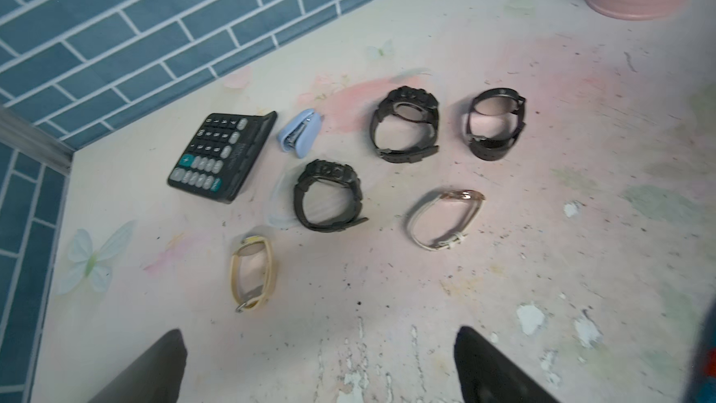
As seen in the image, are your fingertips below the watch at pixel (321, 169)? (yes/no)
yes
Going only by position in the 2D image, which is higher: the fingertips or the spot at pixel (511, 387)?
the fingertips
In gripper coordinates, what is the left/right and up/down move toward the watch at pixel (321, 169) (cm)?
0.2 right / 3.3 down
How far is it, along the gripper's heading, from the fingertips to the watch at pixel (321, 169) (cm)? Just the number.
19.0
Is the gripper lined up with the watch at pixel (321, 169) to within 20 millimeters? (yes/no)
no
